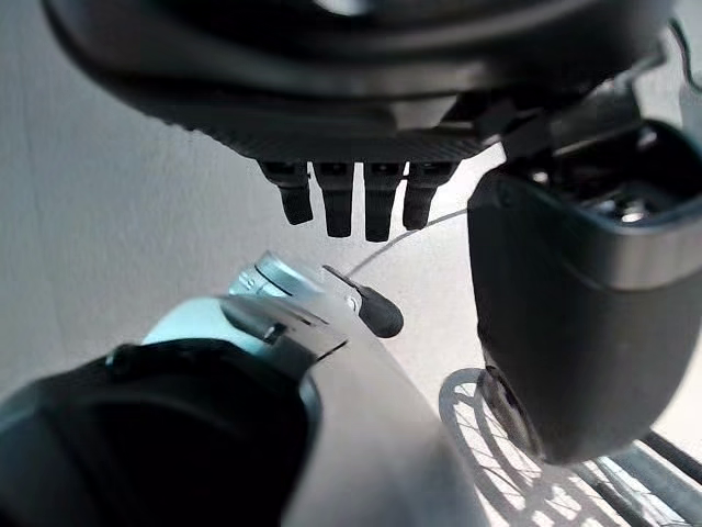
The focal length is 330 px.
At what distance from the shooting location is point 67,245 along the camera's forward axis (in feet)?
2.012

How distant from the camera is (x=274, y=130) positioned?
0.061 meters

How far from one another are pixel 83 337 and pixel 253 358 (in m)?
0.758

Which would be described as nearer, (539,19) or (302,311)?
(539,19)

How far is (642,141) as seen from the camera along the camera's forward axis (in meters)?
0.049

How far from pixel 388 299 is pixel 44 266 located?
64.7 centimetres

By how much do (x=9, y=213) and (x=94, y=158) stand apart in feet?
0.654

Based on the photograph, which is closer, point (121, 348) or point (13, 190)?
point (121, 348)

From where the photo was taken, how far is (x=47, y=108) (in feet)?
1.905

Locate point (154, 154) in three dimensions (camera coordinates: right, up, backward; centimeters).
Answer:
(-37.2, 21.2, -58.1)

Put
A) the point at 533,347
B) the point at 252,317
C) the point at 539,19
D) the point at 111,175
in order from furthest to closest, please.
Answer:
the point at 111,175 → the point at 252,317 → the point at 533,347 → the point at 539,19

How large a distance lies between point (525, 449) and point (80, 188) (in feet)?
2.568

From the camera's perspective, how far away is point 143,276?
2.004 ft

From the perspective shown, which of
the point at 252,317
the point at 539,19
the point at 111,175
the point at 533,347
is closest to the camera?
the point at 539,19

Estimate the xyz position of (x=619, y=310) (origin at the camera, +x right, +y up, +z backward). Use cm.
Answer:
(4.0, -0.5, -5.2)

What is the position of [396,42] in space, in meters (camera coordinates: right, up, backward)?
(0.004, 0.030, -0.043)

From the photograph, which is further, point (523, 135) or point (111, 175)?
point (111, 175)

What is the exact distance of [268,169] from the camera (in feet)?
0.369

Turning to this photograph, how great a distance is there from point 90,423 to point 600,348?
0.087m

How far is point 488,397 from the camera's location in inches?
3.80

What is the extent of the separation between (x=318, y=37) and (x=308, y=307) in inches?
3.23

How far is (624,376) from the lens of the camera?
6.2 cm

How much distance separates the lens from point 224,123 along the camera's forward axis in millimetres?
57
